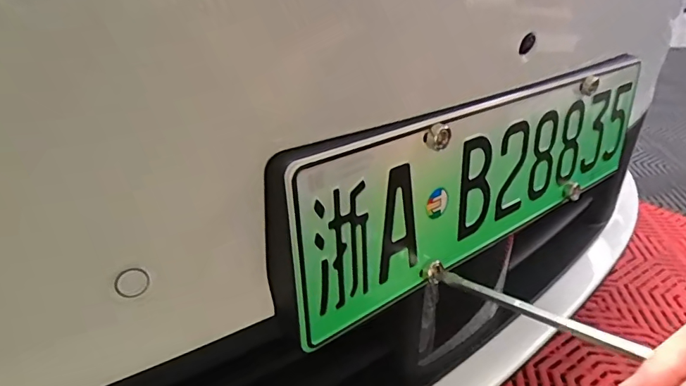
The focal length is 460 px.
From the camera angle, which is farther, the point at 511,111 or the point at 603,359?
the point at 603,359

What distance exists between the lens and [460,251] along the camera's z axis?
1.322 feet

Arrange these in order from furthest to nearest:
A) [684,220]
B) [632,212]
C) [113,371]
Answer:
1. [684,220]
2. [632,212]
3. [113,371]

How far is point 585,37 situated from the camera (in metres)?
0.699

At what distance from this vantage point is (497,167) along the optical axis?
1.306 feet

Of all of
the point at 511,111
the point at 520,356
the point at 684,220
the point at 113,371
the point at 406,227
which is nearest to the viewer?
the point at 113,371

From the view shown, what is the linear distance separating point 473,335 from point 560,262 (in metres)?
0.242

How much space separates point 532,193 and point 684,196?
1.285 m

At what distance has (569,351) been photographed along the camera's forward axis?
2.926ft

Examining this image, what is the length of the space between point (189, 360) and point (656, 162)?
1804 mm

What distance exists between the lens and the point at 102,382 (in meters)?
0.271

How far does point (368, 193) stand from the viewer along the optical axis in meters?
0.306

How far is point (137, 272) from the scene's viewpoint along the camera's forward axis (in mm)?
259

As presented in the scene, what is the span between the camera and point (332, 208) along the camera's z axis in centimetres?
28.9

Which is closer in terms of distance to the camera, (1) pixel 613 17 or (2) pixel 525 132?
(2) pixel 525 132

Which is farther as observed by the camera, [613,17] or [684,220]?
[684,220]

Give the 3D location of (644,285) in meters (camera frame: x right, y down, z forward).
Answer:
(0.699, 0.214, 1.073)

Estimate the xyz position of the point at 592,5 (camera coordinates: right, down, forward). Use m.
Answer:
(0.368, -0.277, 0.684)

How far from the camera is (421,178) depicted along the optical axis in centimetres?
34.0

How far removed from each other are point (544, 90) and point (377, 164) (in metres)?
0.202

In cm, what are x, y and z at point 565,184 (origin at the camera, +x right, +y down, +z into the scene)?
(23.6, -0.9, 49.1)

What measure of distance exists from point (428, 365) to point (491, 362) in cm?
9.4

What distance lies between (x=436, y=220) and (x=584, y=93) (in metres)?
0.221
